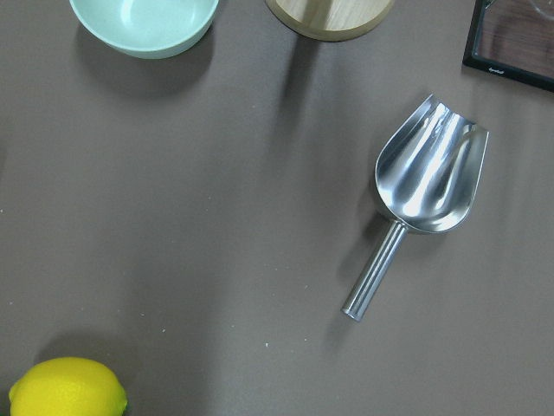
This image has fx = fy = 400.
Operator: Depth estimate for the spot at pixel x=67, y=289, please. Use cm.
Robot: 37.2 cm or so.
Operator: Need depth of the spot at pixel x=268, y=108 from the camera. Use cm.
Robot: Roughly 40.4 cm.
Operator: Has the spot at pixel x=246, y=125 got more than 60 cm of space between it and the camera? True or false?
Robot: false
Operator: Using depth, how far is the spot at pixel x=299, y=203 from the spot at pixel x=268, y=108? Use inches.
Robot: About 4.0 in apart.
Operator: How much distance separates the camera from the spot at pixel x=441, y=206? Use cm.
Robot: The depth is 37.9 cm.
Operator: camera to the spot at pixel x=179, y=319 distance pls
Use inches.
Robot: Approximately 14.8 in.
